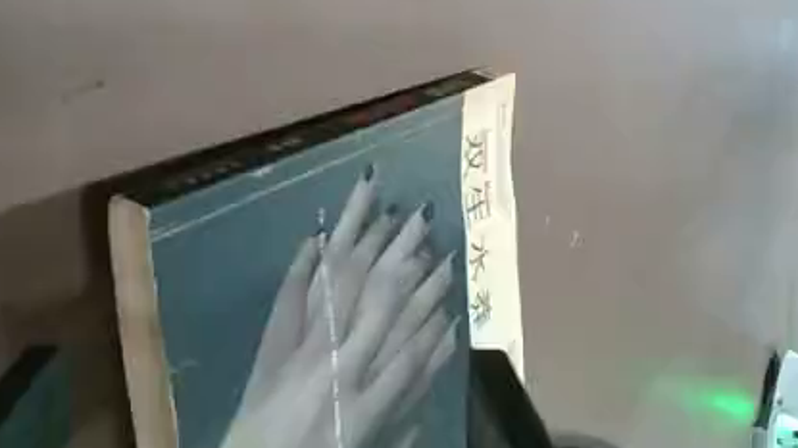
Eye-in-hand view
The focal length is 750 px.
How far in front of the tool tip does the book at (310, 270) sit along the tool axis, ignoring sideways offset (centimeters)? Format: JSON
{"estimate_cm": 6.0}

